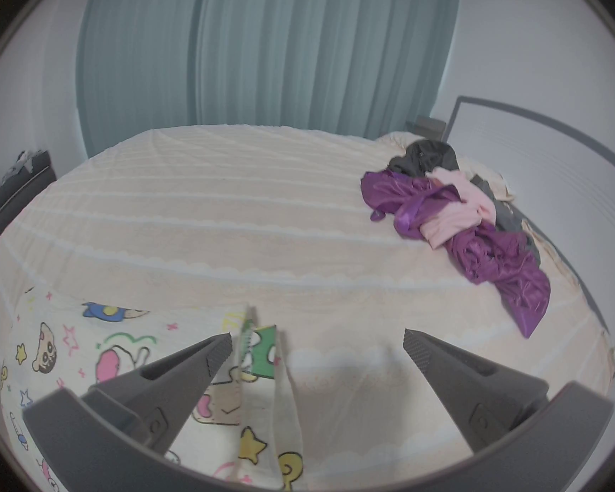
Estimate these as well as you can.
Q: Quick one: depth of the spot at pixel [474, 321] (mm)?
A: 157 millimeters
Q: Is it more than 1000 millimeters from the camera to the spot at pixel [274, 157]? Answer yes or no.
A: No
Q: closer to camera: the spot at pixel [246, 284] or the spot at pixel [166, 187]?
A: The spot at pixel [246, 284]
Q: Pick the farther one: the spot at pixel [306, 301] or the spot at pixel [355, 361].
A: The spot at pixel [306, 301]
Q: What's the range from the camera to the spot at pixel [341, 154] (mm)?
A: 572 millimeters
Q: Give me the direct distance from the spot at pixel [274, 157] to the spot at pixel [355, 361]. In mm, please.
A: 483 millimeters
